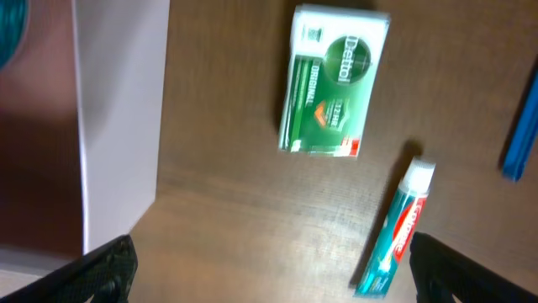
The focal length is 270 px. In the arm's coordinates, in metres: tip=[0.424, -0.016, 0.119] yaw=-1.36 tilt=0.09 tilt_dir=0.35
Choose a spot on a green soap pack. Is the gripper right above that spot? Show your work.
Green soap pack: at (339, 34)
Spot straight below the gripper: (269, 141)
Error right in the image: about 0.041 m
Error up in the image: about 0.075 m
Image right, in the arm's axes = (cos(yaw), sin(yaw)) = (cos(-1.36), sin(-1.36)) = (0.209, -0.978)
Image up, in the arm's axes = (-sin(yaw), cos(yaw)) = (0.978, 0.209)
Move = error right * image right + error up * image up = 0.041 * (0.209, -0.978) + 0.075 * (0.978, 0.209) = (0.082, -0.024) m
Goal = tip + move = (0.424, -0.016) + (0.082, -0.024) = (0.506, -0.040) m
Length of the move = sqrt(0.082^2 + (-0.024)^2) = 0.085 m
Lined up (within 0.02 m)? 0.085 >= 0.02, so no
